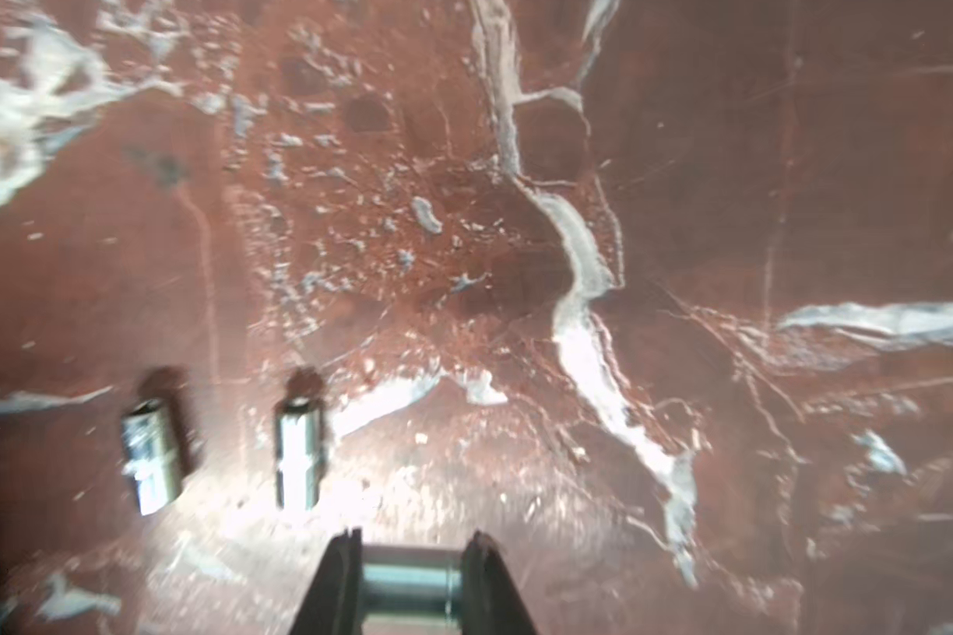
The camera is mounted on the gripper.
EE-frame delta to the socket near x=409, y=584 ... left: 0.000 m, down: 0.001 m and back: 0.004 m
